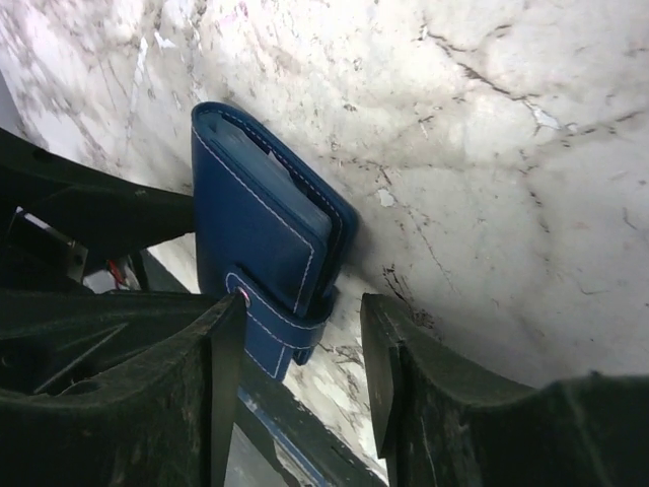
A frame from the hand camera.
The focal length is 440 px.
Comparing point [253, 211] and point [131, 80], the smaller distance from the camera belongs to point [253, 211].
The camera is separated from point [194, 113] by 161mm.
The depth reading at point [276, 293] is 161mm.
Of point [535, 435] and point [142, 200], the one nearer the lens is point [535, 435].
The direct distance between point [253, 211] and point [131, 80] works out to 141mm.
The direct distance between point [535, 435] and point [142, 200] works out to 191mm.
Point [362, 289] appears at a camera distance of 155mm.
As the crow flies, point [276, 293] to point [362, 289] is 31mm.
